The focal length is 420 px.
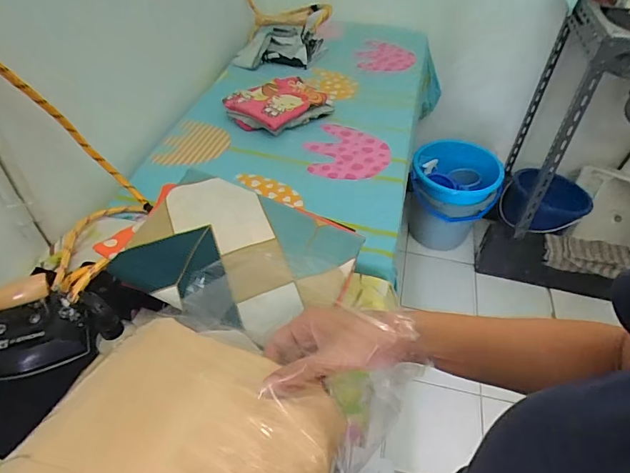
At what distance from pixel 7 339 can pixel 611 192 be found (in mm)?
2009

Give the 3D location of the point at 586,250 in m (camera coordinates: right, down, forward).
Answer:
(1.044, 0.054, 1.609)

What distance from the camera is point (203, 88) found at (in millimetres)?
1139

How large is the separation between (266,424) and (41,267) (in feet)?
2.005

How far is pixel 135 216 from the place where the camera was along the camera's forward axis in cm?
83.8

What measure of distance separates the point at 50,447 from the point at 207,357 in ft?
0.411

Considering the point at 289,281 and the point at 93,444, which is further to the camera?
the point at 289,281

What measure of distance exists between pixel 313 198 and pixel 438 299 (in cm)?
108.2

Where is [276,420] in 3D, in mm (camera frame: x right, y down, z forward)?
(-30, 143, 326)

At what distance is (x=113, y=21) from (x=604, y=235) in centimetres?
195.9

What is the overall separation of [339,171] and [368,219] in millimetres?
156

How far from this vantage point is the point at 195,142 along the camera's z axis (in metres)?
1.017

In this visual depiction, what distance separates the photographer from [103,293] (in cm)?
70.6

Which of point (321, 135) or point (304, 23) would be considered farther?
point (304, 23)

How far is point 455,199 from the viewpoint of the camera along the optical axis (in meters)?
1.639

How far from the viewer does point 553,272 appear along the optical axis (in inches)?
64.30

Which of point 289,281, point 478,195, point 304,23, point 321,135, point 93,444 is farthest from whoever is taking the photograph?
point 478,195

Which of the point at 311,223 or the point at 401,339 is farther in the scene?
the point at 311,223

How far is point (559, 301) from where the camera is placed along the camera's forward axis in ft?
5.845

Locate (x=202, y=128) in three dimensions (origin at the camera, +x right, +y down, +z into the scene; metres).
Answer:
(-0.270, -0.260, 1.006)

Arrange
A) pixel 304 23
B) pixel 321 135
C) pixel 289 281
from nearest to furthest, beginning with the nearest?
pixel 289 281, pixel 321 135, pixel 304 23

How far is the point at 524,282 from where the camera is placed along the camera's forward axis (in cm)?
176.3

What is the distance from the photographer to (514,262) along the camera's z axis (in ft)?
5.659
